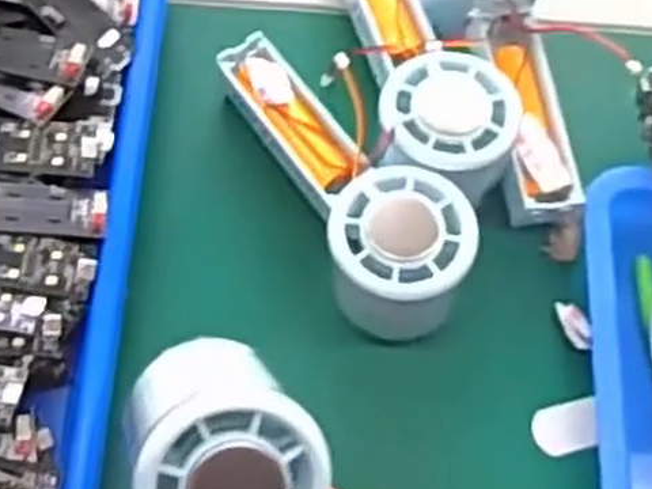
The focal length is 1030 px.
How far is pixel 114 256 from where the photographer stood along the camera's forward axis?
0.432 metres

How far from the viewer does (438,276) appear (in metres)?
0.416

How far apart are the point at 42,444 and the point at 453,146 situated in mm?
210

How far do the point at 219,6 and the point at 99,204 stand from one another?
0.415ft

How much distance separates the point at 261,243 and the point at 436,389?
0.100m

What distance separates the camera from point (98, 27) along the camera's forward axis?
18.25 inches

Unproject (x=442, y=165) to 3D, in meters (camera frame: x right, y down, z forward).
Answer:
(0.046, -0.033, 0.433)

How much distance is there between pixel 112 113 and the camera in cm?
46.2

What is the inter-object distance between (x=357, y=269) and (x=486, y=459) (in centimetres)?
10.6

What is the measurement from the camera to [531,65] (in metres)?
0.483

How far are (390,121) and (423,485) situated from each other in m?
0.154

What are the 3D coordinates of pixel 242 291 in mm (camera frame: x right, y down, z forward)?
(-39, 21, 471)

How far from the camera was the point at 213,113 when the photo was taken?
0.496 meters

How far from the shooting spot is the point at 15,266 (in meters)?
0.421

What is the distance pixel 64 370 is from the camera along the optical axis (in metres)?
0.434

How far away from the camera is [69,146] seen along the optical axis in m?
0.438

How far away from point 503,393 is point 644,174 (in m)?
0.114

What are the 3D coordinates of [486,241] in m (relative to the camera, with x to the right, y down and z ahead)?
(0.071, -0.003, 0.484)
